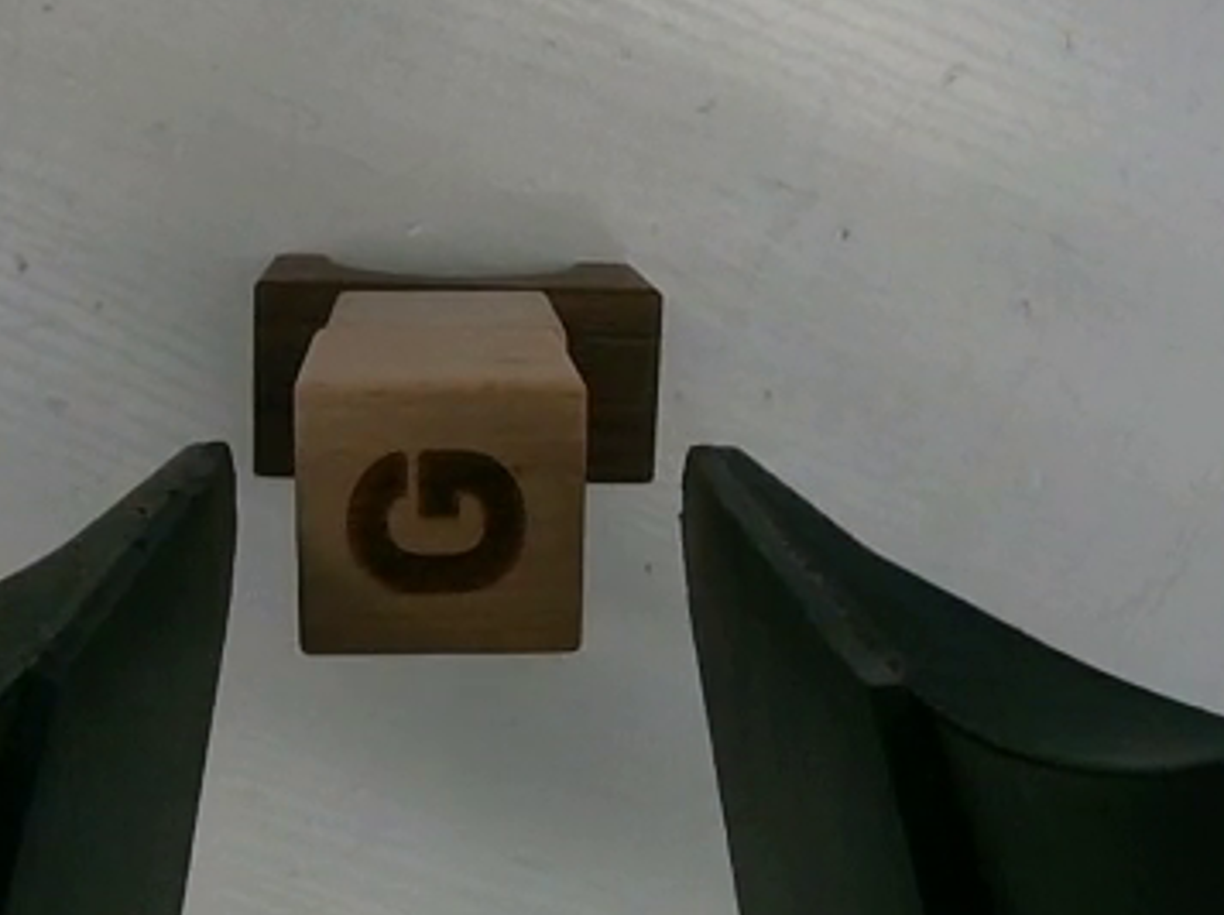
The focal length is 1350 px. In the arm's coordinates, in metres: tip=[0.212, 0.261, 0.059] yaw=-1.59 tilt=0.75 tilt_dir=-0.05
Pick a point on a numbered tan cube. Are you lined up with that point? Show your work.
Numbered tan cube: at (440, 406)
Spot straight below the gripper: (467, 451)
Gap right in the image ≈ -0.003 m
Gap up in the image ≈ 0.008 m
Image right, in the arm's axes = (cos(yaw), sin(yaw)) = (cos(-1.59), sin(-1.59)) = (-0.019, -1.000)
Image up, in the arm's axes = (-sin(yaw), cos(yaw)) = (1.000, -0.019)
Move = gap right × image right + gap up × image up = -0.003 × (-0.019, -1.000) + 0.008 × (1.000, -0.019) = (0.008, 0.003) m
Goal = tip + move = (0.212, 0.261) + (0.008, 0.003) = (0.220, 0.264) m
Length of the move = √(0.008² + 0.003²) = 0.009 m
Lined up (within 0.02 m)? 0.009 < 0.02, so yes
